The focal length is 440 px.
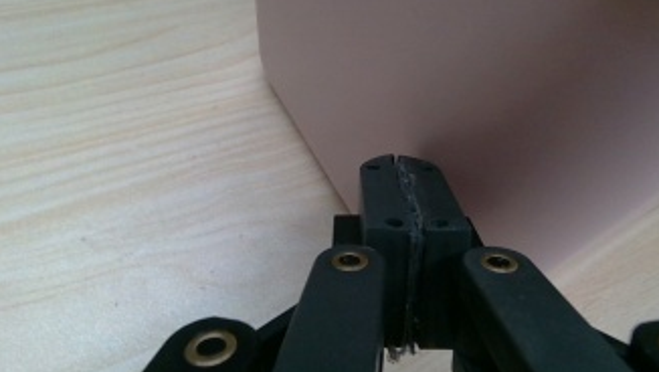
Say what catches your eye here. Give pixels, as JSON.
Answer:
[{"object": "pink box", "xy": [540, 61]}]

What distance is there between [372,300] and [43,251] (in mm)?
132

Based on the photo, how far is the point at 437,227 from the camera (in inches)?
3.17

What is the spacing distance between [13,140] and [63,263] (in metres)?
0.060

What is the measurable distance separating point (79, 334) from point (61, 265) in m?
0.025

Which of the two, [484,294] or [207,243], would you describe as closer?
[484,294]

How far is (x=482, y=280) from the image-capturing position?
0.223ft

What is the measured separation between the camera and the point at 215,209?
164 millimetres

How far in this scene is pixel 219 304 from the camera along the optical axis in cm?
14.5

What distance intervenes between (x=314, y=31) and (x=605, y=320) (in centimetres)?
14.0

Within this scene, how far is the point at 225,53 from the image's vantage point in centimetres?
21.1

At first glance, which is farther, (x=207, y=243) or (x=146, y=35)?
(x=146, y=35)

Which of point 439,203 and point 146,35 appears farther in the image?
point 146,35

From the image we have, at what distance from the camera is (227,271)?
0.495 ft

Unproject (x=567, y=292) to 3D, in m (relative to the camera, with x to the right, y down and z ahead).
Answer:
(0.087, 0.039, 0.155)

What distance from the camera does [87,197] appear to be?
16.3cm

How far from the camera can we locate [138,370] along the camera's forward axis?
0.133m

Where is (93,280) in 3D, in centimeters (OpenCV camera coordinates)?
(-7.5, 3.0, 14.7)
